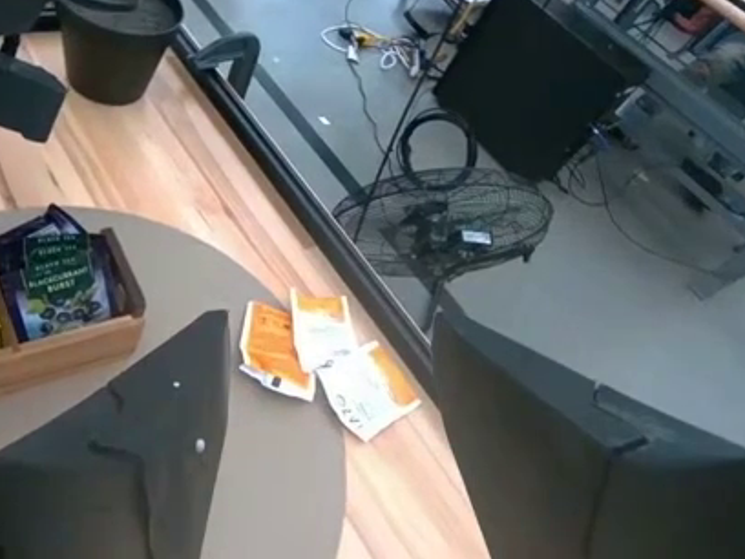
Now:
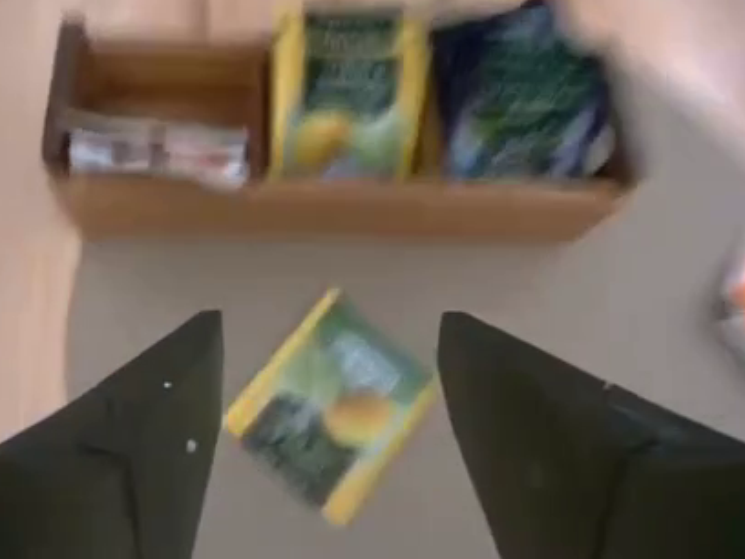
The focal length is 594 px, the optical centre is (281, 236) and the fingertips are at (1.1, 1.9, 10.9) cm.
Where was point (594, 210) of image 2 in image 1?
[135, 326]
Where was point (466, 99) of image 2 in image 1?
[20, 283]
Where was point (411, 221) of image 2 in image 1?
[10, 375]
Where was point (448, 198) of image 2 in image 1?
[32, 348]
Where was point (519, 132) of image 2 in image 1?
[63, 293]
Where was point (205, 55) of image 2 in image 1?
out of view
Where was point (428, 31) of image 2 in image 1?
out of view
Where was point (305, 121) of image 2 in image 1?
out of view
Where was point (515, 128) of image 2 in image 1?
[60, 291]
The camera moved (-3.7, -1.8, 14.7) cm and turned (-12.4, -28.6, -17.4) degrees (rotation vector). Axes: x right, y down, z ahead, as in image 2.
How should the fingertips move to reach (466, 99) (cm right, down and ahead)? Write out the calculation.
In image 1: (20, 283)
Lens distortion: small
Corrected for the turn = (20, 283) rotated by (12.4, 28.6, 17.4) degrees = (344, 123)
Parallax in x = 344 - 466 = -122 px
Pixels from centre = 344 - 281 = 63 px
Depth = (focal length × move right - pixels from centre × move ahead) / parallax = (594 × (-3.7) - 63 × 14.7) / (-122) = (-2197.8 - 926.1) / (-122) = -3123.9 / (-122) = 25.6 cm
Right of the camera = (x - centre x) × depth / focal length = (466 - 281) × 25.6 / 594 = 8.0 cm
Down from the camera = (y - centre y) × depth / focal length = (99 - 236) × 25.6 / 594 = -5.9 cm
Offset = (right, down, depth) - fingertips = (8.0, -5.9, 25.6) - (1.1, 1.9, 10.9) = (6.9, -7.8, 14.7) cm
Between the fingers? no
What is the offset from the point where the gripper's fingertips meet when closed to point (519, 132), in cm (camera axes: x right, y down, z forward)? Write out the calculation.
In image 1: (63, 293)
Lens distortion: small
Corrected for the turn = (63, 293) rotated by (12.4, 28.6, 17.4) degrees = (378, 143)
Parallax in x = 378 - 519 = -141 px
Pixels from centre = 378 - 281 = 97 px
Depth = (focal length × move right - pixels from centre × move ahead) / parallax = (594 × (-3.7) - 97 × 14.7) / (-141) = (-2197.8 - 1425.9) / (-141) = -3623.7 / (-141) = 25.7 cm
Right of the camera = (x - centre x) × depth / focal length = (519 - 281) × 25.7 / 594 = 10.3 cm
Down from the camera = (y - centre y) × depth / focal length = (132 - 236) × 25.7 / 594 = -4.5 cm
Offset = (right, down, depth) - fingertips = (10.3, -4.5, 25.7) - (1.1, 1.9, 10.9) = (9.2, -6.4, 14.8) cm
Between the fingers? no
